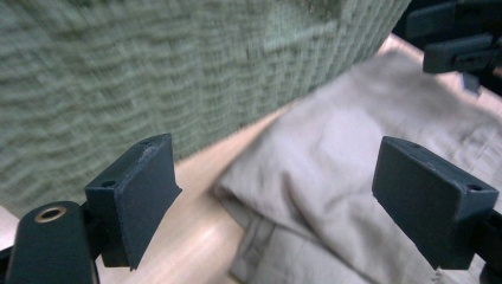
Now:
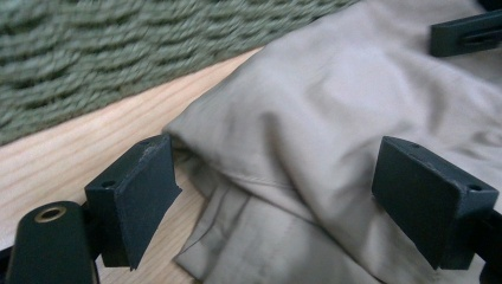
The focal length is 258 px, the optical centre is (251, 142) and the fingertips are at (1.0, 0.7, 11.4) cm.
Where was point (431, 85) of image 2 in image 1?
[400, 135]
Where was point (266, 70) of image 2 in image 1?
[278, 135]
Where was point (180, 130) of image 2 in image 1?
[229, 185]
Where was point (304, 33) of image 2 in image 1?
[304, 106]
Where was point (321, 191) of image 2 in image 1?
[322, 220]
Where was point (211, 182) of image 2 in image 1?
[247, 218]
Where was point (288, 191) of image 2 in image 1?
[300, 222]
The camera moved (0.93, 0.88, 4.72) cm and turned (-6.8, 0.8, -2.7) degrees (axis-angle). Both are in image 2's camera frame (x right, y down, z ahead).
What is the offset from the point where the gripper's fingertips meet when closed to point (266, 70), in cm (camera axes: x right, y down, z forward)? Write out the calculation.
In image 1: (278, 135)
Lens distortion: small
Corrected for the turn = (278, 135) rotated by (6.8, -0.8, 2.7) degrees = (276, 105)
Parallax in y = 105 - 70 = 35 px
Pixels from centre = 105 - 142 = -37 px
Depth = (focal length * move down - pixels from centre * move ahead) / parallax = (258 * 0.88 - (-37) * 4.72) / 35 = (227.04 - (-174.64)) / 35 = 401.68 / 35 = 11.5 cm
Right of the camera = (x - centre x) * depth / focal length = (266 - 251) * 11.5 / 258 = 0.7 cm
Down from the camera = (y - centre y) * depth / focal length = (70 - 142) * 11.5 / 258 = -3.2 cm
Offset = (right, down, depth) - fingertips = (0.7, -3.2, 11.5) - (1.0, 0.7, 11.4) = (-0.3, -3.9, 0.1) cm
If I closed now, would that point be between the fingertips? no
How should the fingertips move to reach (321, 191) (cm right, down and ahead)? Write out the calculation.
In image 1: (322, 220)
Lens distortion: small
Corrected for the turn = (322, 220) rotated by (6.8, -0.8, 2.7) degrees = (313, 190)
Parallax in x = 313 - 321 = -8 px, too small to triangulate
Estimated depth: about 9.0 cm
Right of the camera = (x - centre x) * depth / focal length = (321 - 251) * 9.0 / 258 = 2.4 cm
Down from the camera = (y - centre y) * depth / focal length = (191 - 142) * 9.0 / 258 = 1.7 cm
Offset = (right, down, depth) - fingertips = (2.4, 1.7, 9.0) - (1.0, 0.7, 11.4) = (1.4, 1.0, -2.4) cm
If I closed now, would that point be between the fingertips? yes
